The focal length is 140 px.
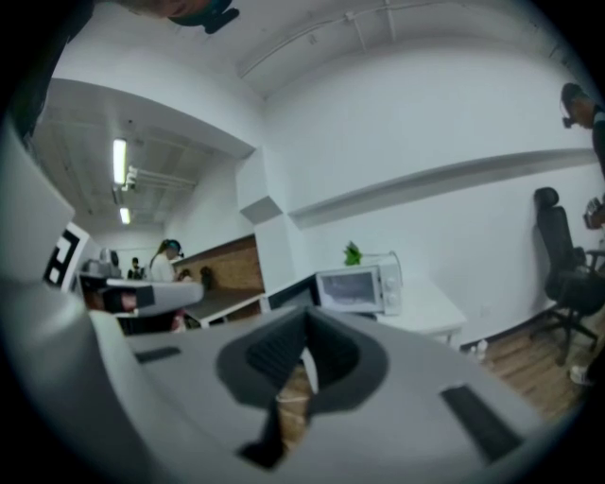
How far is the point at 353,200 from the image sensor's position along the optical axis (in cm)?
108.3

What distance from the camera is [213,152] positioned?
2157 mm

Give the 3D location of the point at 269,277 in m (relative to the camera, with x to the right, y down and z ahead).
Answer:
(-0.322, 0.357, 1.279)

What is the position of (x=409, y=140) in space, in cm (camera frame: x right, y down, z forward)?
(69.2, -65.0, 69.8)

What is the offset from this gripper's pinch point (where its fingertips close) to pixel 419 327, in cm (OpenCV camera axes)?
(45.2, 29.1, 30.4)

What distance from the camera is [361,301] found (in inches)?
28.03

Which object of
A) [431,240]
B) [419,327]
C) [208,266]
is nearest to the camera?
[419,327]

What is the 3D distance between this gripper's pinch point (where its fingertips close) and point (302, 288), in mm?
589

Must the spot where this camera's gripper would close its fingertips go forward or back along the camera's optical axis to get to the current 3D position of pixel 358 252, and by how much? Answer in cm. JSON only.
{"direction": "forward", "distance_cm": 60.2}

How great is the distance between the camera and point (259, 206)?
3.851ft

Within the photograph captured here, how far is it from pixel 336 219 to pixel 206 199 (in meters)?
2.255

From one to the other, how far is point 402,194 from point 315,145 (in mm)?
784

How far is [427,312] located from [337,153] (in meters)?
1.126

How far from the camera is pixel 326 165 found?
1008 millimetres

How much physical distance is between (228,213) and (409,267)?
205.5cm

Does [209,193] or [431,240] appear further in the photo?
[209,193]

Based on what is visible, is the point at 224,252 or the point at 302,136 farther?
the point at 224,252

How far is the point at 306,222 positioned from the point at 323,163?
0.535m

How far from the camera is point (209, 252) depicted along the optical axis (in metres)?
2.328

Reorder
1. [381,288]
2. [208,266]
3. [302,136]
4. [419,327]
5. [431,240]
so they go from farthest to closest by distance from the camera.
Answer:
[208,266], [302,136], [431,240], [381,288], [419,327]

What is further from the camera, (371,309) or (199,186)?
(199,186)

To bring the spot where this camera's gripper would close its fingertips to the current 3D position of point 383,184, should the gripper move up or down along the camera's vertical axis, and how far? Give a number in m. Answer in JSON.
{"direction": "up", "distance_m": 0.428}

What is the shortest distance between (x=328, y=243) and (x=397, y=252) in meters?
0.548

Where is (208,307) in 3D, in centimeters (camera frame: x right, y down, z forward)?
(-103.4, 74.0, 127.7)

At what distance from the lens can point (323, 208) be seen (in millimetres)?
1211

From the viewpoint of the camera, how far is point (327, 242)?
120.3cm

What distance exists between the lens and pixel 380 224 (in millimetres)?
984
